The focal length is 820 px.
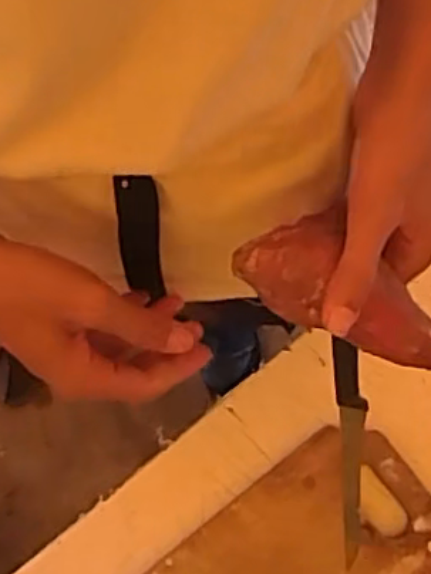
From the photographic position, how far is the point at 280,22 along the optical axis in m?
0.329

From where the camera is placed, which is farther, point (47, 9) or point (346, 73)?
point (346, 73)

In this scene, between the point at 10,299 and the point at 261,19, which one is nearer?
the point at 261,19

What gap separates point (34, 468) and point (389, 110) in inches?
45.37

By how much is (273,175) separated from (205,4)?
167 millimetres

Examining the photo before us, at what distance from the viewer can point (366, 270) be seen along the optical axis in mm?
405

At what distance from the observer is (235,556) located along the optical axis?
640mm

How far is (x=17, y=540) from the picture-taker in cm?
138.2

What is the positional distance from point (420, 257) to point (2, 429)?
1100 mm

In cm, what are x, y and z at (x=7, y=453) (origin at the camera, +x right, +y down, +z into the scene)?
(-34.8, 27.7, 140.5)

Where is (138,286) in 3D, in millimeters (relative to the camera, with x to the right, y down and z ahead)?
(-49, -1, 519)

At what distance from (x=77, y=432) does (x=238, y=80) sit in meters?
1.156

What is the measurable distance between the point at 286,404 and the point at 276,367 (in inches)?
1.21

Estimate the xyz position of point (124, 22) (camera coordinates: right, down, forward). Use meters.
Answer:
(-0.036, -0.105, 0.314)

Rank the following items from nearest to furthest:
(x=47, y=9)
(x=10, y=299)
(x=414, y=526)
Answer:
(x=47, y=9), (x=10, y=299), (x=414, y=526)

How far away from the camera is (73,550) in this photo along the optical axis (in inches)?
26.01

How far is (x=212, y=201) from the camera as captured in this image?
45.8cm

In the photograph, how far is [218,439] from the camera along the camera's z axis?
0.669 metres

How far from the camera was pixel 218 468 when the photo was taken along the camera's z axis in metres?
0.664

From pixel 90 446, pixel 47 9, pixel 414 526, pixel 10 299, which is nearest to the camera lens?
pixel 47 9

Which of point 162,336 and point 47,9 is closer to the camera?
point 47,9

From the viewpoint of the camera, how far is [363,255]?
404 mm

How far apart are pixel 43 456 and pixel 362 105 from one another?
112.7 centimetres
